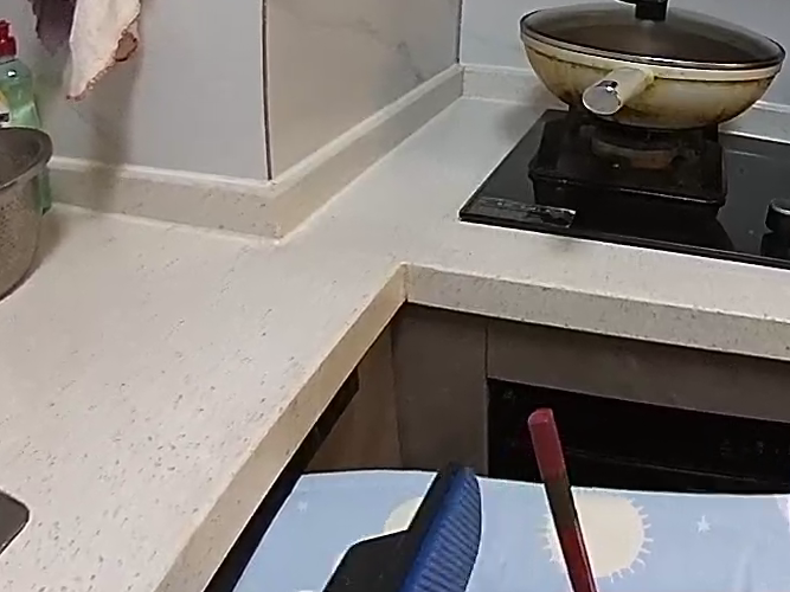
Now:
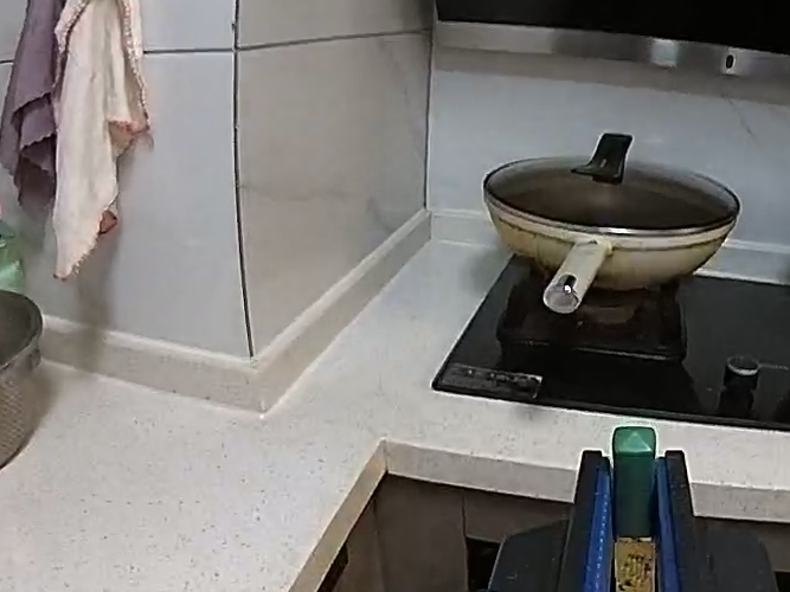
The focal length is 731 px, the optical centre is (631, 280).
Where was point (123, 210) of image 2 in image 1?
[144, 33]
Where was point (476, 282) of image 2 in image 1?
[507, 132]
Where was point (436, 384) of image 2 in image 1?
[463, 214]
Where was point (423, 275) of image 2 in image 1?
[452, 126]
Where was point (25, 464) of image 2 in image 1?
[22, 297]
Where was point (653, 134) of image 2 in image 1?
out of view
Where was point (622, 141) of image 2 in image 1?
out of view
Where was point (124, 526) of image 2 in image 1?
[120, 346]
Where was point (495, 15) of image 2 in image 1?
out of view
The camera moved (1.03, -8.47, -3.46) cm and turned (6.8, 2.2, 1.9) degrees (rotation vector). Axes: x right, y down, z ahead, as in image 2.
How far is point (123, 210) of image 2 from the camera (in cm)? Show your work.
Same point in image 1: (144, 33)
Lens distortion: too large to triangulate
Depth ≈ 60.1 cm
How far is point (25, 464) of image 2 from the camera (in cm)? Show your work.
Same point in image 1: (22, 297)
Lens distortion: too large to triangulate
Depth ≈ 49.4 cm
